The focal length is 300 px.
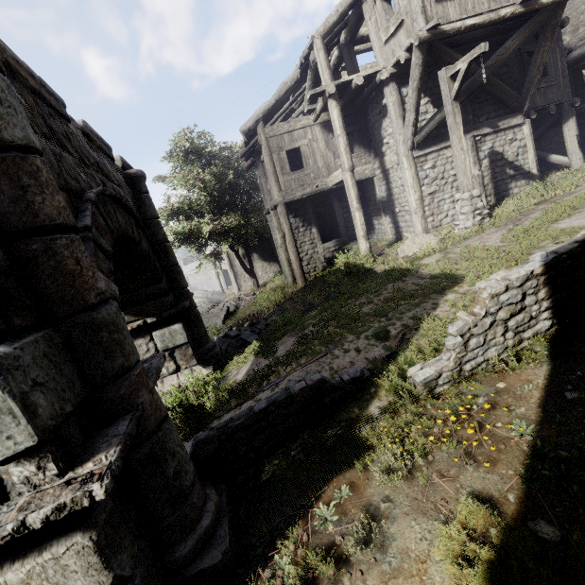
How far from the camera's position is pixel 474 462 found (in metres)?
2.85

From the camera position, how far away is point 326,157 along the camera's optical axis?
1336 centimetres

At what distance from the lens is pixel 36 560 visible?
190 cm

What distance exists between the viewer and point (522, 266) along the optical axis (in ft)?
12.1

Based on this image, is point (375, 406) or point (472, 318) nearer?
point (472, 318)

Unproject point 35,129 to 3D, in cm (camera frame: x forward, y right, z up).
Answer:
(328, -278, 176)

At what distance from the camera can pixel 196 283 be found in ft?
202

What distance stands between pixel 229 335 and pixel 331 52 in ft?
44.8

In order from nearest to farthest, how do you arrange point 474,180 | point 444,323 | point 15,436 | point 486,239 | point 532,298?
point 15,436 < point 532,298 < point 444,323 < point 486,239 < point 474,180

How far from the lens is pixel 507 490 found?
2.52 m

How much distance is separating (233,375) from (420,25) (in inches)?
428

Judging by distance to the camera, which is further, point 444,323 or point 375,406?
point 444,323

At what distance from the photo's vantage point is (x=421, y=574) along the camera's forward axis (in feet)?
7.44

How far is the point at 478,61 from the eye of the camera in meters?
11.0

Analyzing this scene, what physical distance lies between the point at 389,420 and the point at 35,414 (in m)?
3.41

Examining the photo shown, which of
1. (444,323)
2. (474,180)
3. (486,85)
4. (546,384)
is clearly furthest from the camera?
(474,180)

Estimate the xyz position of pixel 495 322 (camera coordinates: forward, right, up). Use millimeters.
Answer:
(3673, 2481, -366)

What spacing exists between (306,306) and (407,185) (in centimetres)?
603

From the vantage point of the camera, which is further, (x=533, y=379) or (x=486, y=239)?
(x=486, y=239)

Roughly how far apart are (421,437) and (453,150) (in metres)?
9.08

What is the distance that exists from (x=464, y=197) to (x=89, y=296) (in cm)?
1014

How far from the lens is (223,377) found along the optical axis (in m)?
7.10

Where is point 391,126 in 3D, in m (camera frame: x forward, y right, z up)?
(11.19, 3.71, 6.22)
